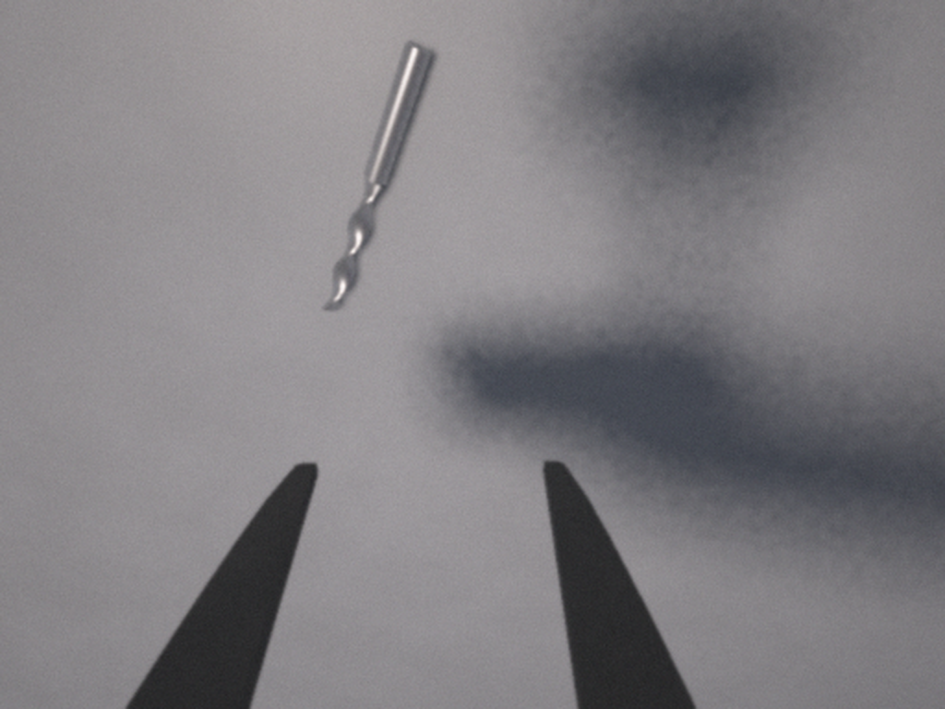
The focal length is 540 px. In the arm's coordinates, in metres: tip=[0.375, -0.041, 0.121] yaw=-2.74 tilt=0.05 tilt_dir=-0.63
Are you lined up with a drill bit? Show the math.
Drill bit: pixel (381, 161)
Spot straight below the gripper: (450, 298)
Error right in the image ≈ -0.020 m
Error up in the image ≈ 0.053 m
Image right, in the arm's axes = (cos(yaw), sin(yaw)) = (cos(-2.74), sin(-2.74)) = (-0.920, -0.391)
Image up, in the arm's axes = (-sin(yaw), cos(yaw)) = (0.391, -0.920)
Move = error right × image right + error up × image up = -0.020 × (-0.920, -0.391) + 0.053 × (0.391, -0.920) = (0.039, -0.041) m
Target = tip + move = (0.375, -0.041) + (0.039, -0.041) = (0.414, -0.082) m
Length of the move = √(0.039² + (-0.041)²) = 0.057 m
Lined up (within 0.02 m)? 0.057 ≥ 0.02, so no
